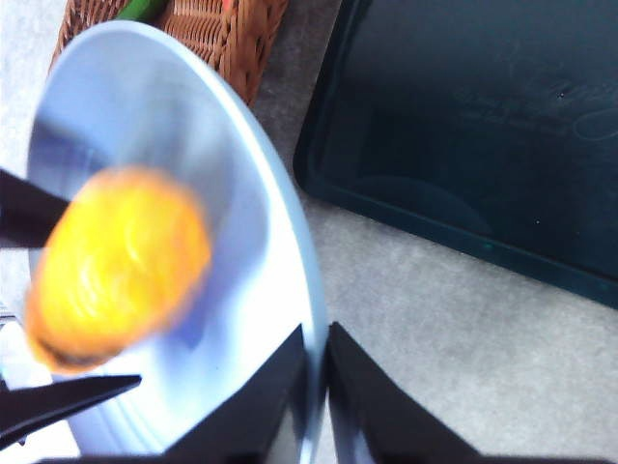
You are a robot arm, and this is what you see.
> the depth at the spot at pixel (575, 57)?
around 0.194 m
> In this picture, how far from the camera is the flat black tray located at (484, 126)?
around 0.214 m
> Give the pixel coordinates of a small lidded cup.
not visible
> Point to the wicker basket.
(223, 28)
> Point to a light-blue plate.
(193, 126)
